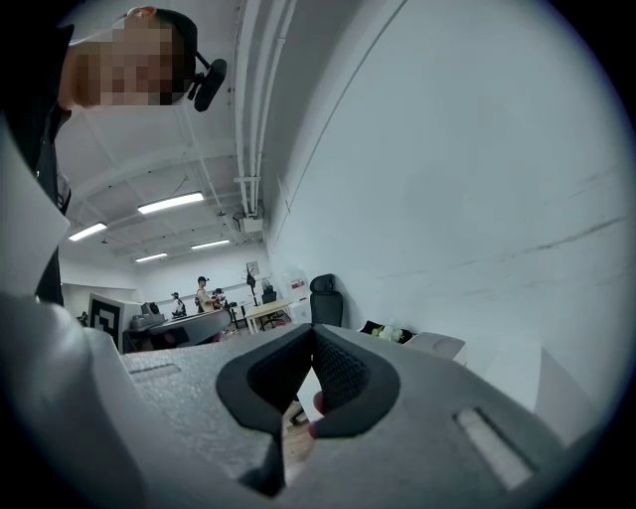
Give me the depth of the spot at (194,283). 467.9cm.
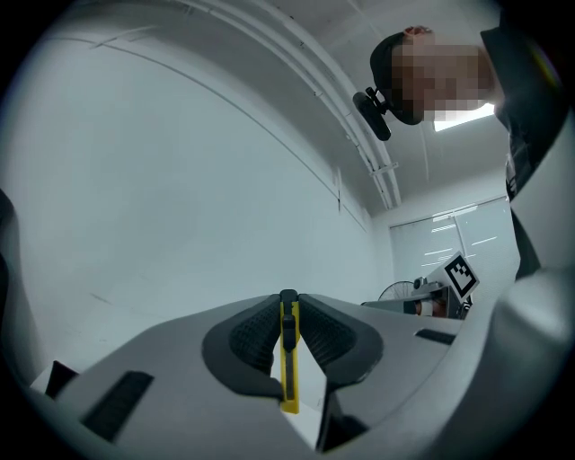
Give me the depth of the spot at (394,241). 178.3cm.
